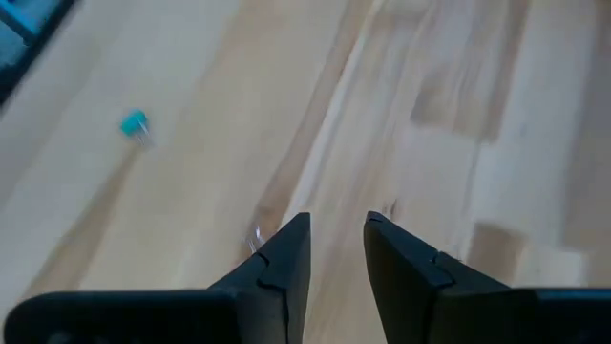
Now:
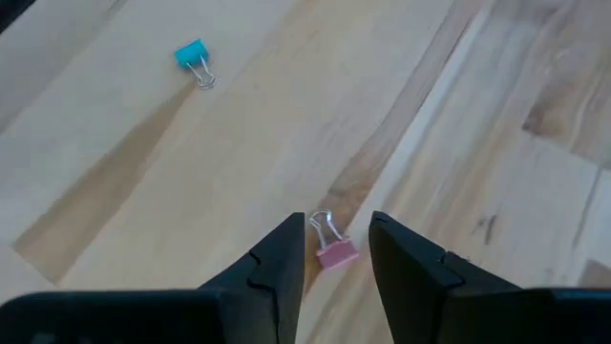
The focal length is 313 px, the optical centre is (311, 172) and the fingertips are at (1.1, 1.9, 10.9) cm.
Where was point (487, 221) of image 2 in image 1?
[390, 205]
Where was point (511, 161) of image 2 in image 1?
[404, 150]
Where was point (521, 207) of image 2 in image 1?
[417, 188]
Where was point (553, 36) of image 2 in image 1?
[425, 35]
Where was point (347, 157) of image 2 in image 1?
[269, 176]
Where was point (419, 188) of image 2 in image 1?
[330, 189]
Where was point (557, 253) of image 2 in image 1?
[451, 222]
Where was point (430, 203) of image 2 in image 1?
[340, 199]
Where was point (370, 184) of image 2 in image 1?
[290, 195]
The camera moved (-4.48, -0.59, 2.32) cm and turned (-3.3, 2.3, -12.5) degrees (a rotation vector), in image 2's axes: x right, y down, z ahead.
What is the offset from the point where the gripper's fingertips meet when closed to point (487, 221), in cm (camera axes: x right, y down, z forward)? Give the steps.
Match in image 1: (390, 205)
Lens distortion: small
Without the rotation = (390, 205) rotated by (3.3, -2.3, 12.5) degrees = (370, 201)
Disparity in x = 370 - 487 = -117 px
Pixels from centre = 370 - 311 = 59 px
Depth = (focal length * move right - pixels from centre * move ahead) / disparity = (313 * (-4.48) - 59 * 2.32) / (-117) = (-1402.24 - 136.88) / (-117) = -1539.12 / (-117) = 13.2 cm
Right of the camera = (x - centre x) * depth / focal length = (487 - 311) * 13.2 / 313 = 7.4 cm
Down from the camera = (y - centre y) * depth / focal length = (221 - 172) * 13.2 / 313 = 2.1 cm
Offset = (right, down, depth) - fingertips = (7.4, 2.1, 13.2) - (1.1, 1.9, 10.9) = (6.3, 0.2, 2.3) cm
Between the fingers? no
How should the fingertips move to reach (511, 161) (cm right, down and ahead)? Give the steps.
Match in image 1: (404, 150)
Lens distortion: small
Without the rotation = (404, 150) rotated by (3.3, -2.3, 12.5) degrees = (395, 151)
Disparity in x = 395 - 511 = -116 px
Pixels from centre = 395 - 311 = 84 px
Depth = (focal length * move right - pixels from centre * move ahead) / disparity = (313 * (-4.48) - 84 * 2.32) / (-116) = (-1402.24 - 194.88) / (-116) = -1597.12 / (-116) = 13.8 cm
Right of the camera = (x - centre x) * depth / focal length = (511 - 311) * 13.8 / 313 = 8.8 cm
Down from the camera = (y - centre y) * depth / focal length = (161 - 172) * 13.8 / 313 = -0.5 cm
Offset = (right, down, depth) - fingertips = (8.8, -0.5, 13.8) - (1.1, 1.9, 10.9) = (7.7, -2.4, 2.9) cm
Between the fingers? no
